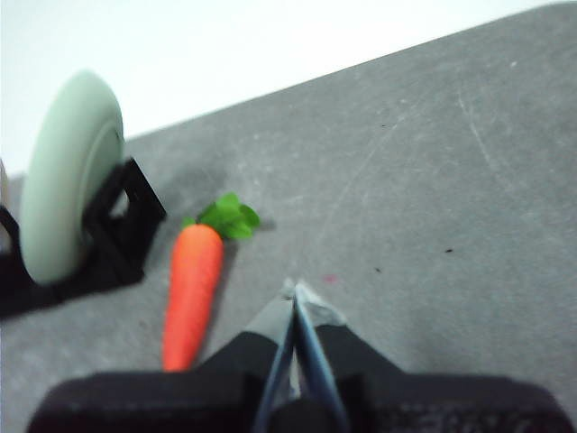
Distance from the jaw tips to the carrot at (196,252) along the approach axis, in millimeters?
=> Approx. 187 mm.
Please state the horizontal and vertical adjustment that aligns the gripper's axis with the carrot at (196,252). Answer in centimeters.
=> Move the gripper 8.1 cm left and 7.8 cm down.
